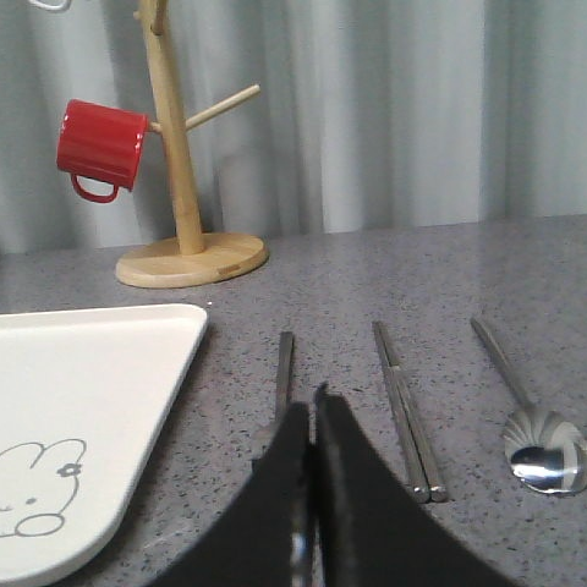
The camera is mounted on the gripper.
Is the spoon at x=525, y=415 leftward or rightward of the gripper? right
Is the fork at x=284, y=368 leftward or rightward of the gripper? left
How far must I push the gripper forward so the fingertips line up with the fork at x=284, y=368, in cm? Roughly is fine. 24
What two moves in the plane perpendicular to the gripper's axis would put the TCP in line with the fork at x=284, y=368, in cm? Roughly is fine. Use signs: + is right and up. (-2, -11)
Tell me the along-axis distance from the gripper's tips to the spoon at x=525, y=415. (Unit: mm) 169
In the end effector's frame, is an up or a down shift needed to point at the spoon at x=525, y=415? down
